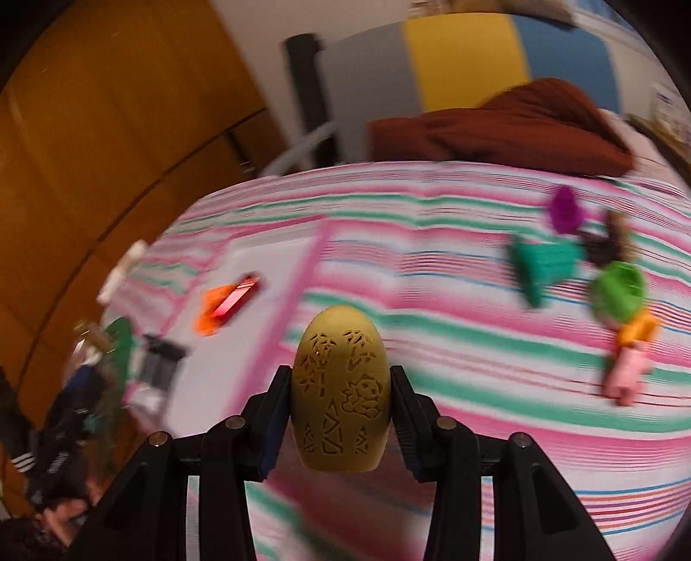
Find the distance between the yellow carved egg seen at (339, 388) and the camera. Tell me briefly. It's 3.7 in away.
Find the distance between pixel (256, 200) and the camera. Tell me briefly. It's 20.9 in away.
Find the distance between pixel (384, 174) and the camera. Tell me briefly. It's 15.4 in away.
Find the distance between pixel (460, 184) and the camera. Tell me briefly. It's 12.2 in away.
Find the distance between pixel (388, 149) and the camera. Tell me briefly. It's 16.3 in away.
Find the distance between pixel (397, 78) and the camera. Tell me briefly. It's 25.6 in away.
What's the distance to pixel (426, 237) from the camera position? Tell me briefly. Roughly 10.6 in.
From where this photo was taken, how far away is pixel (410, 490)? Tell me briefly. Estimated at 5.1 in.
